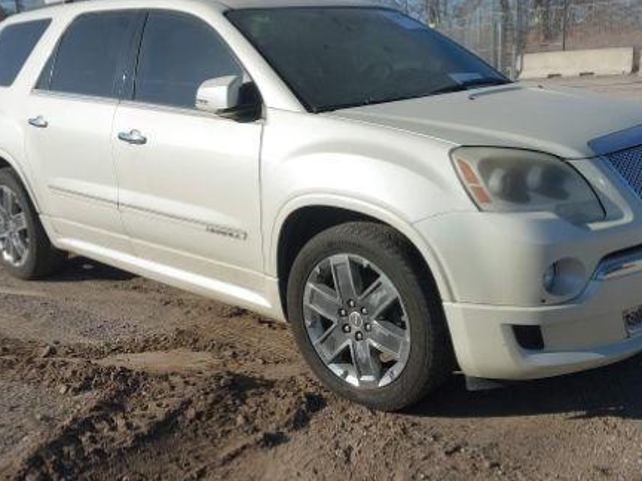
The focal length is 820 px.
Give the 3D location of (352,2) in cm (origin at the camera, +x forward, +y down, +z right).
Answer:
(490, -143, 19)

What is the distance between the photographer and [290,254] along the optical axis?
380cm

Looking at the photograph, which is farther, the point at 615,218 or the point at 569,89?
the point at 569,89

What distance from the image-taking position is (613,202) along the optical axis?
3.09 metres

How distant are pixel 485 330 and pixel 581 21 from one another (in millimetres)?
26942

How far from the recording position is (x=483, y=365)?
3141 millimetres

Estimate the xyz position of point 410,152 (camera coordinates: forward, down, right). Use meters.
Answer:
(3.22, -0.35, 0.36)

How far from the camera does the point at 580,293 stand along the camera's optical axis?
3.00m

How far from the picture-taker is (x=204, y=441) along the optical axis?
11.1ft

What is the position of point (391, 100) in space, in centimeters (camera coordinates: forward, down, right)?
(391, -67, 34)

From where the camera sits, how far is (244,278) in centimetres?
398

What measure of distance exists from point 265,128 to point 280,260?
609 mm

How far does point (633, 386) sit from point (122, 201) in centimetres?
277

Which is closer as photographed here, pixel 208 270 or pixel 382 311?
pixel 382 311

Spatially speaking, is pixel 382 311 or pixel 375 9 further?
pixel 375 9

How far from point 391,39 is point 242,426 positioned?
2.33 meters

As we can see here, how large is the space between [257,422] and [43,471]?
867 millimetres

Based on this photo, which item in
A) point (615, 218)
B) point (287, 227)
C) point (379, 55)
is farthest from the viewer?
point (379, 55)

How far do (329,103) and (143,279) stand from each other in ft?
8.14

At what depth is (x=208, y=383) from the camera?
3886 millimetres

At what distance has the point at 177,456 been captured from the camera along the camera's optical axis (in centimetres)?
330

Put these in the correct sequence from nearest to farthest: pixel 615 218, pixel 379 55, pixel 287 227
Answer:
pixel 615 218 < pixel 287 227 < pixel 379 55

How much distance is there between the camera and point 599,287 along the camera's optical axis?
3006 mm
